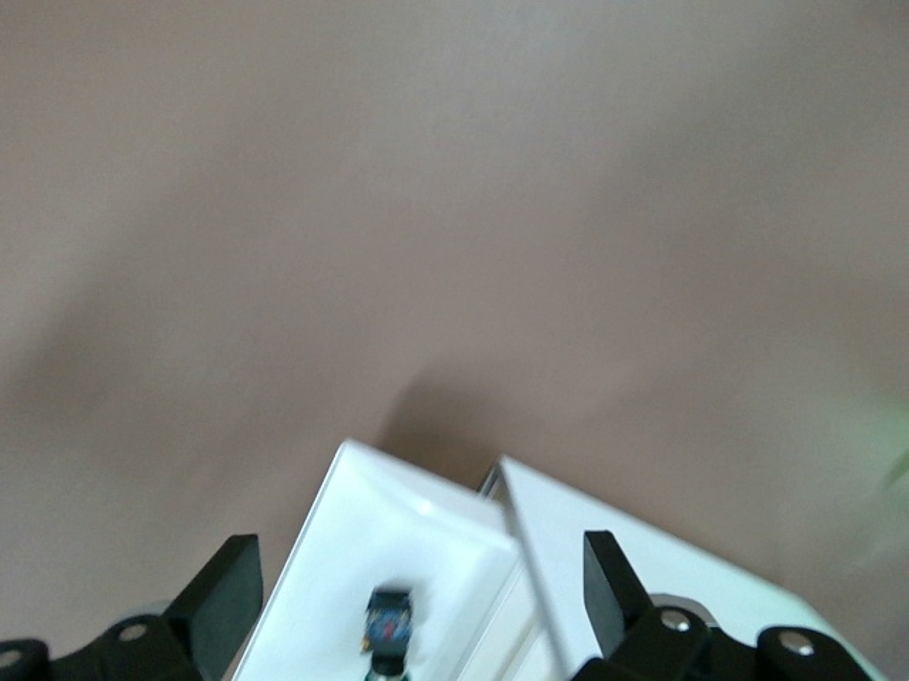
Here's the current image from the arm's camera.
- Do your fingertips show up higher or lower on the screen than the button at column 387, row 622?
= higher
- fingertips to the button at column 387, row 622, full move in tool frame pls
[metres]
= 0.042 left, then 0.189 down, then 0.245 forward
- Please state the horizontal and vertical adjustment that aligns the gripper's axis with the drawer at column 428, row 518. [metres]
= 0.011 left, then 0.113 down
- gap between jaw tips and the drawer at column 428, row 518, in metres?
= 0.290
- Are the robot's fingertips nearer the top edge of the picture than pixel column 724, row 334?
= no
